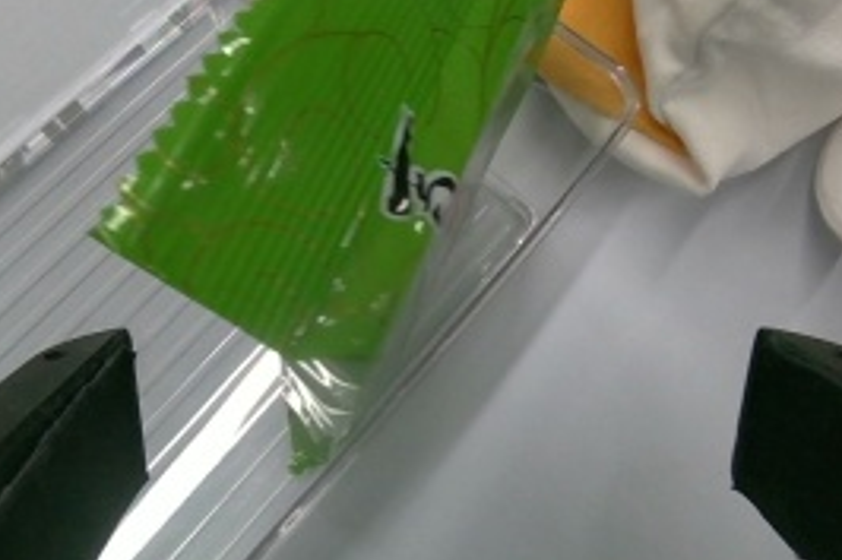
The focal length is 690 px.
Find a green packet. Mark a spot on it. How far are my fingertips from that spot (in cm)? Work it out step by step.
Where the fingertips would meet: pixel (430, 355), depth ≈ 11.2 cm
Green packet: pixel (295, 191), depth ≈ 7.4 cm
Forward = object depth − fingertip depth = 7.4 − 11.2 = -3.8 cm
Right of the fingertips ≈ -1.8 cm
Down from the fingertips ≈ -2.0 cm
Distance = √(forward² + right² + down²) = √((-3.8)² + (-1.8)² + (-2.0)²) = 4.7 cm
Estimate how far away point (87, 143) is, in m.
0.23
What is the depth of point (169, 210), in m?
0.07
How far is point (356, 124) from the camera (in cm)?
7.8
